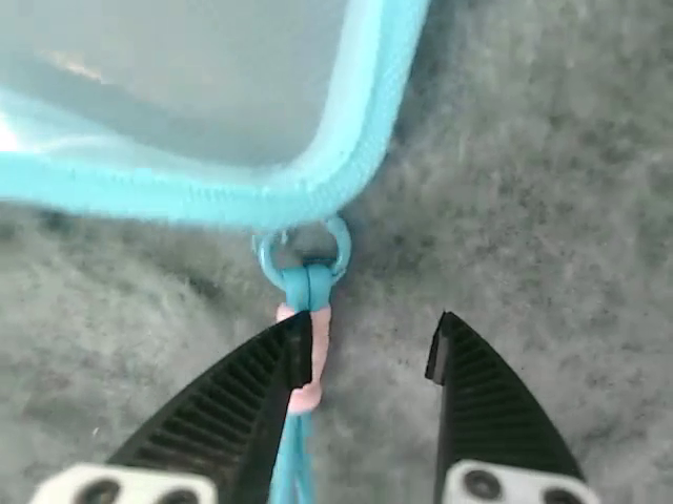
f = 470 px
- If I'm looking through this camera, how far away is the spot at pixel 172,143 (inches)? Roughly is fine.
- Roughly 4 in from the viewpoint.
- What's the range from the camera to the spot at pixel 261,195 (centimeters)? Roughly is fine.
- It's about 11 cm away.
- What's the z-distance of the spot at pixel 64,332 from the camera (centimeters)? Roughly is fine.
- Estimated at 14 cm.
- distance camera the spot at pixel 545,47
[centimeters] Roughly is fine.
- I'd say 11 cm.
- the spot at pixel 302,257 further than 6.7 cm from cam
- Yes.
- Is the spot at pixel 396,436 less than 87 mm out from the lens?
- No.
